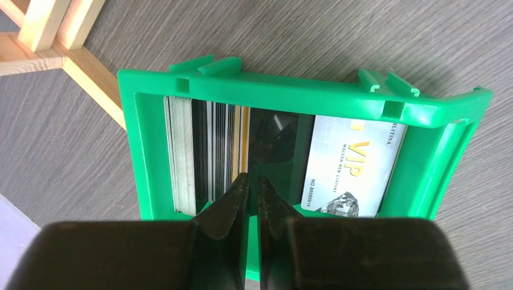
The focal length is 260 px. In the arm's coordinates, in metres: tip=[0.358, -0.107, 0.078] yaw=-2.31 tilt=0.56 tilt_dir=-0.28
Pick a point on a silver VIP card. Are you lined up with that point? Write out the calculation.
Silver VIP card: at (355, 145)
Going straight down, the gripper lands at: (263, 158)
Gap right in the image ≈ 0.058 m
Gap up in the image ≈ 0.009 m
Image right, in the arm's axes = (cos(yaw), sin(yaw)) = (cos(-2.31), sin(-2.31)) = (-0.674, -0.739)
Image up, in the arm's axes = (-sin(yaw), cos(yaw)) = (0.739, -0.674)
Move = gap right × image right + gap up × image up = 0.058 × (-0.674, -0.739) + 0.009 × (0.739, -0.674) = (-0.032, -0.049) m
Goal = tip + move = (0.358, -0.107) + (-0.032, -0.049) = (0.326, -0.156) m
Distance to move = √((-0.032)² + (-0.049)²) = 0.059 m
Lined up (within 0.02 m)? 0.059 ≥ 0.02, so no
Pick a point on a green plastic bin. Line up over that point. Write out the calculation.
Green plastic bin: at (382, 99)
Going straight down, the gripper lands at: (263, 158)
Gap right in the image ≈ 0.058 m
Gap up in the image ≈ 0.051 m
Image right, in the arm's axes = (cos(yaw), sin(yaw)) = (cos(-2.31), sin(-2.31)) = (-0.674, -0.739)
Image up, in the arm's axes = (-sin(yaw), cos(yaw)) = (0.739, -0.674)
Move = gap right × image right + gap up × image up = 0.058 × (-0.674, -0.739) + 0.051 × (0.739, -0.674) = (-0.001, -0.077) m
Goal = tip + move = (0.358, -0.107) + (-0.001, -0.077) = (0.357, -0.184) m
Distance to move = √((-0.001)² + (-0.077)²) = 0.077 m
Already lined up (within 0.02 m)? 0.077 ≥ 0.02, so no
